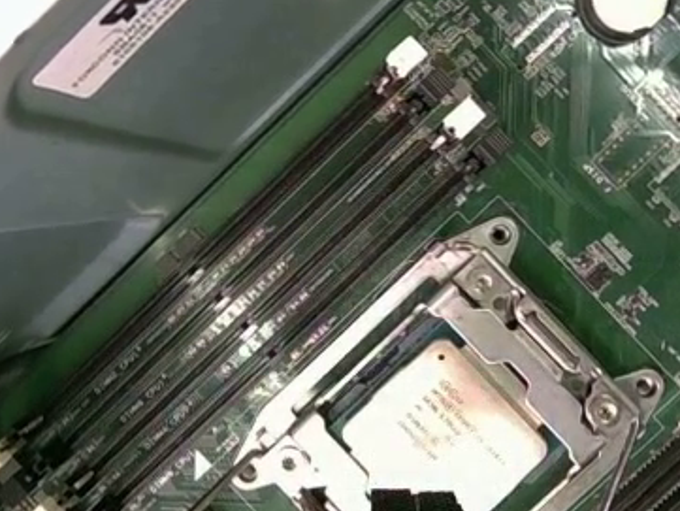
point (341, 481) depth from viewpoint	20.0 cm
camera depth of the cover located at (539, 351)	19.3 cm
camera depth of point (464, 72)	19.4 cm
